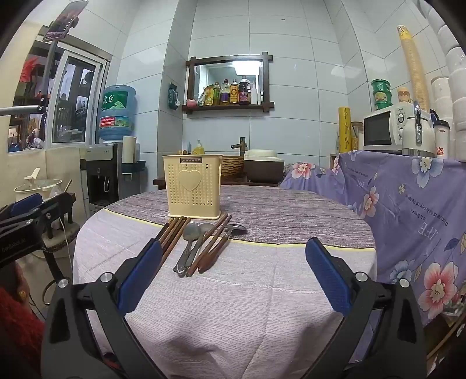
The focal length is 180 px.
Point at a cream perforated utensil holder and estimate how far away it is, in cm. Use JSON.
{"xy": [191, 177], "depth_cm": 40.9}
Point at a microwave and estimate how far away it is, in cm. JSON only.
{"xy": [377, 140], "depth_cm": 75.9}
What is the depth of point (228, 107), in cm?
134.2
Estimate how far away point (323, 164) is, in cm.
136.3
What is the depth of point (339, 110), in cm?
109.3
